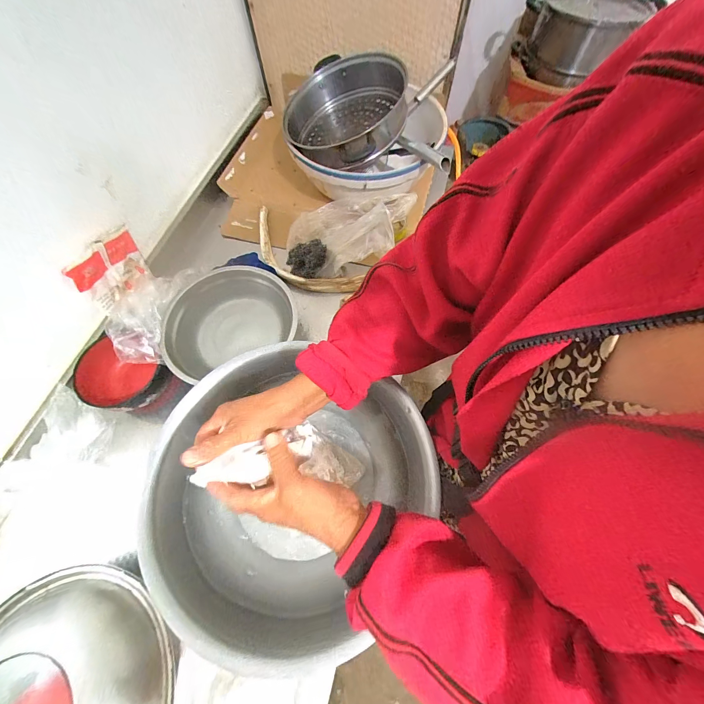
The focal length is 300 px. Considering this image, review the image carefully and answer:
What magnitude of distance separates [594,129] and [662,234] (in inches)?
3.20

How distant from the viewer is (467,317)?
319 mm

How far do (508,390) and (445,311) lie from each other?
0.126 metres

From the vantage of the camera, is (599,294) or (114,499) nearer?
(599,294)

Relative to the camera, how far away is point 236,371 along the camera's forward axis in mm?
472

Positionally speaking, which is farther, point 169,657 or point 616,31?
point 616,31

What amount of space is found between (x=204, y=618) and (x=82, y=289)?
1.811ft

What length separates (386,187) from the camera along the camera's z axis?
660mm

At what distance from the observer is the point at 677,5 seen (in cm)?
15.4

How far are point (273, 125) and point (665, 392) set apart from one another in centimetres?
107.4

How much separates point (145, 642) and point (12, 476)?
336 millimetres

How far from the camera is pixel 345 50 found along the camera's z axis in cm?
78.1

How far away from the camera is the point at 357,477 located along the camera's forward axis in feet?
1.505

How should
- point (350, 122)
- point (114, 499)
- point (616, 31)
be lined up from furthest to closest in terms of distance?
point (616, 31) → point (350, 122) → point (114, 499)

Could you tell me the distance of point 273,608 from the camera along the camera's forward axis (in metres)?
0.390

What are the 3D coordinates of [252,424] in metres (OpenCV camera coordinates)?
(-0.103, 0.075, 0.307)

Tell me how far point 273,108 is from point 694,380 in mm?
1148

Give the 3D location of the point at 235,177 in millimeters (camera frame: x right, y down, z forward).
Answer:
(-310, -464, 784)

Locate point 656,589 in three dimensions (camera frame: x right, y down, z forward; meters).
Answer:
(0.139, 0.108, 0.134)

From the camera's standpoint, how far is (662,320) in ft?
0.462

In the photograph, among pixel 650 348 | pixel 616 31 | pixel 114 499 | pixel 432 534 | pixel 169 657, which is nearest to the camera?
pixel 650 348

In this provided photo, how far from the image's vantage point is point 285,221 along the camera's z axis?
2.569 ft

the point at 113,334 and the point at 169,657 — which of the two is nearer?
the point at 169,657
